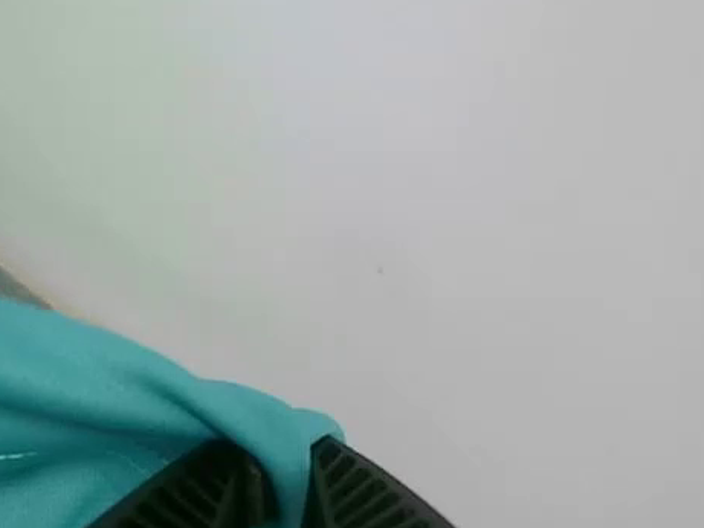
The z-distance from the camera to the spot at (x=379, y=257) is 14 inches.
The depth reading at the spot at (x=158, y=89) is 13 inches.
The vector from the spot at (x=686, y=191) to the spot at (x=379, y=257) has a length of 6 inches.
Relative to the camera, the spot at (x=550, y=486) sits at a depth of 15 inches.
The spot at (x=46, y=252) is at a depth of 13 inches.
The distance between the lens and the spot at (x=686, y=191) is 14 inches.
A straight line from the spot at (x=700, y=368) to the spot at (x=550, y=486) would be 4 inches long.
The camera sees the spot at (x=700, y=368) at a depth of 14 inches.
